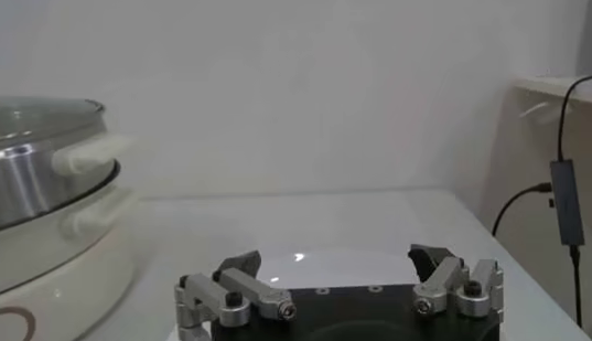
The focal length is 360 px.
> Let me know whether the surface at (142, 316) is farther from the camera than 30 cm. Return a boolean.
true
> How far away from the viewer does the plate at (325, 259) sit?
approx. 48.7 cm
> From the camera's point of view, is the surface at (390, 174) or the surface at (335, 3) farther away?
the surface at (390, 174)
